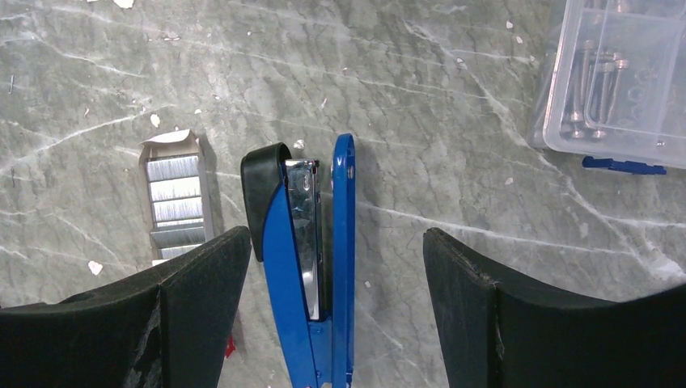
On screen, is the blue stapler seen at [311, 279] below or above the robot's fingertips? below
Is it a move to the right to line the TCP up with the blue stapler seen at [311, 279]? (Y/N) N
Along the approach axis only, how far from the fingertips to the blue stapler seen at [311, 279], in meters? ~0.01 m
